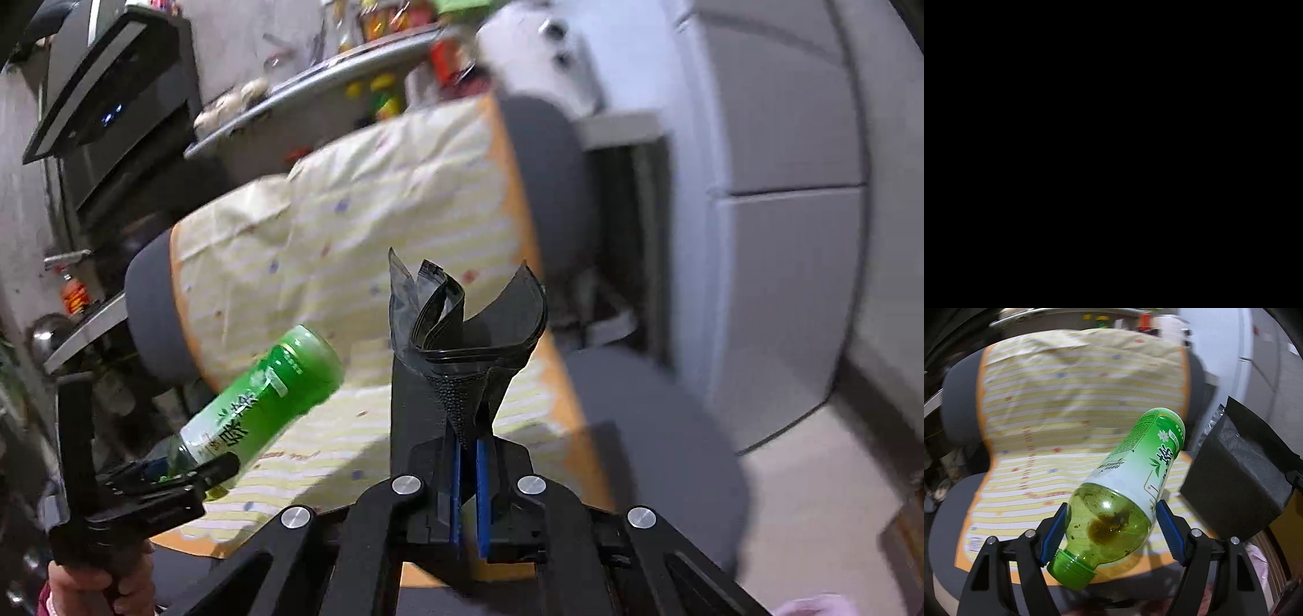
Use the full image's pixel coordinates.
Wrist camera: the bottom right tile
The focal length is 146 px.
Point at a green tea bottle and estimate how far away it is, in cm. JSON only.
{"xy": [1127, 495], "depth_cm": 8.6}
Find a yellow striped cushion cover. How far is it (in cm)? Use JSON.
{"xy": [1075, 403], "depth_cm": 31.0}
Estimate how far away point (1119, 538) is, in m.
0.08
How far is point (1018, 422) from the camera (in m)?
0.29
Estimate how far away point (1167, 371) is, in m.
0.32
